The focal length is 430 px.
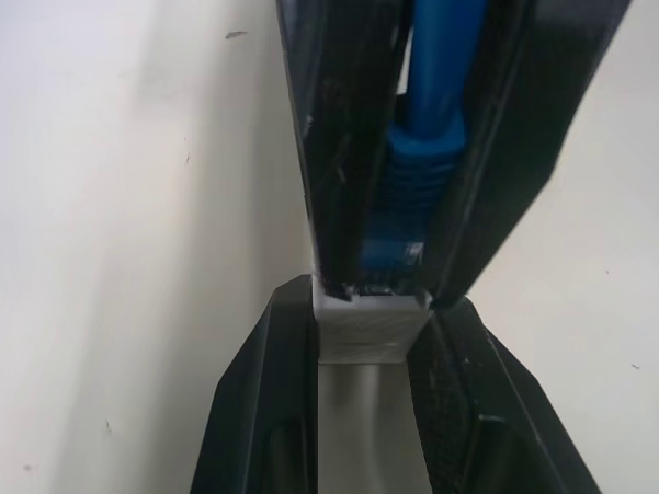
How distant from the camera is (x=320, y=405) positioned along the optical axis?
91 mm

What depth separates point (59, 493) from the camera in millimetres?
86

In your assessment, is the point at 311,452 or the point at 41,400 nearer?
the point at 311,452

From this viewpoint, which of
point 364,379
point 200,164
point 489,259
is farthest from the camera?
point 200,164

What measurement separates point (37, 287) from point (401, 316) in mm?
88

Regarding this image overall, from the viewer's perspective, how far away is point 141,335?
3.91 inches

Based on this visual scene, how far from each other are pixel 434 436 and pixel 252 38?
4.96 inches

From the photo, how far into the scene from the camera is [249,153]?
121mm

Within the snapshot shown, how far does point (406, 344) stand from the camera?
0.271 feet

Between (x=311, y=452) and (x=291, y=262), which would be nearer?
(x=311, y=452)

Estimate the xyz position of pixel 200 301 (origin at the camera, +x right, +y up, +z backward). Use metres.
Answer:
(-0.031, -0.013, -0.103)

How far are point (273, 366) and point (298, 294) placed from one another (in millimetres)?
19

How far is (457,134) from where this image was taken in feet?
0.17

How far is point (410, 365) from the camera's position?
8.5 cm

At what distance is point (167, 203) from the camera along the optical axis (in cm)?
11.3

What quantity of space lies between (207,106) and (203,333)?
0.221 ft

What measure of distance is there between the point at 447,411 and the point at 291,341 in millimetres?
26

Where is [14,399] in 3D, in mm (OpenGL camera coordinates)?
(-69, -34, -93)

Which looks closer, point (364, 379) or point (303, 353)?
point (303, 353)

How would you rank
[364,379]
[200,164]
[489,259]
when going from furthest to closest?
1. [200,164]
2. [364,379]
3. [489,259]

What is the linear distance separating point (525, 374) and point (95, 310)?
0.09m

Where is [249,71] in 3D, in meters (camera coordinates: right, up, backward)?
(-0.025, 0.054, -0.132)

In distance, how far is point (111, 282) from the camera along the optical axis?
104mm
